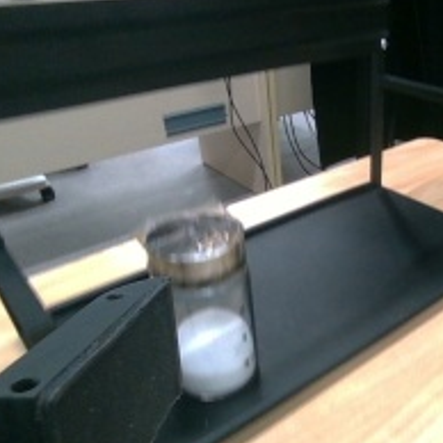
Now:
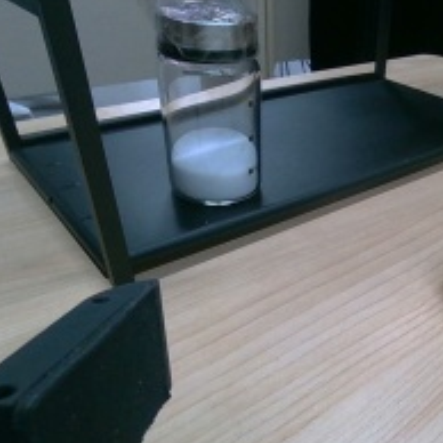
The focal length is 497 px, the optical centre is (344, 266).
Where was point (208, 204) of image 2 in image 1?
[209, 400]
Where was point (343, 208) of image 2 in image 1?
[341, 379]
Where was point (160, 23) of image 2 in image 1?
[152, 252]
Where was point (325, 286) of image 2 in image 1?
out of view
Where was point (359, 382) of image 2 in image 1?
out of view
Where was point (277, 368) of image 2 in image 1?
out of view
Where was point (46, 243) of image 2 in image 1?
out of view
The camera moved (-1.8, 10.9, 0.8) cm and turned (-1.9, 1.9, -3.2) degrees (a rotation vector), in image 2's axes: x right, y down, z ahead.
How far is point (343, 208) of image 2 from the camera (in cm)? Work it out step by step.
Match in image 1: (341, 379)
Lens distortion: small
Without the rotation = (341, 379) rotated by (1.9, -1.9, 3.2) degrees = (319, 361)
Parallax in y = 361 - 208 = 153 px
Pixels from centre = 361 - 266 = 95 px
Depth = (focal length * move down - pixels from centre * move ahead) / parallax = (497 * 10.9 - 95 * 0.8) / 153 = (5417.3 - 76) / 153 = 5341.3 / 153 = 34.9 cm
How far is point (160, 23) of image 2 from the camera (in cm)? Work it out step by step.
Match in image 1: (152, 252)
Lens distortion: small
Without the rotation = (152, 252) rotated by (1.9, -1.9, 3.2) degrees = (134, 224)
Parallax in y = 224 - 23 = 201 px
Pixels from centre = 224 - 266 = -42 px
Depth = (focal length * move down - pixels from centre * move ahead) / parallax = (497 * 10.9 - (-42) * 0.8) / 201 = (5417.3 - (-33.6)) / 201 = 5450.9 / 201 = 27.1 cm
